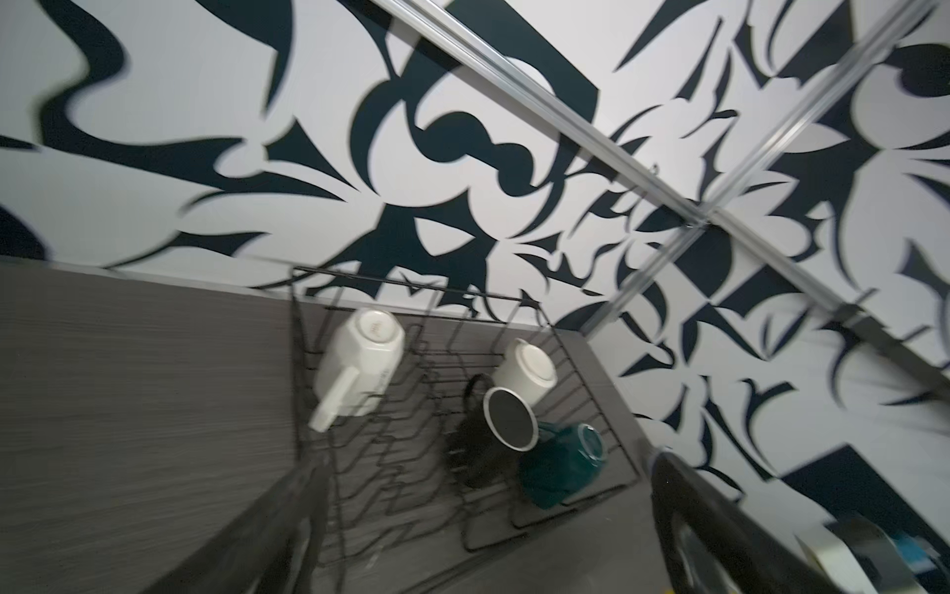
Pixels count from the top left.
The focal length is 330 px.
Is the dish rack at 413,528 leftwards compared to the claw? yes
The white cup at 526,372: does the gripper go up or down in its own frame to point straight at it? down
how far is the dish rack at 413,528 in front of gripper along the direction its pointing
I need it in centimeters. 16.3
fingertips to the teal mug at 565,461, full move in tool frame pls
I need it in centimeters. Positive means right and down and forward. [10.6, 30.0, 22.8]
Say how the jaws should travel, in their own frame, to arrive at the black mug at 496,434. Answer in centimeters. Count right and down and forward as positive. [1.4, 22.7, 20.7]
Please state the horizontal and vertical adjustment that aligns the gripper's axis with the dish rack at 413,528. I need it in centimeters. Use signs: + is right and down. [-8.2, 32.0]
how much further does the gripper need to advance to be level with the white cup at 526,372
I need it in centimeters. 35.1
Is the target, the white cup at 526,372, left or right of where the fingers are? right
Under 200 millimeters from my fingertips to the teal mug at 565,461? no
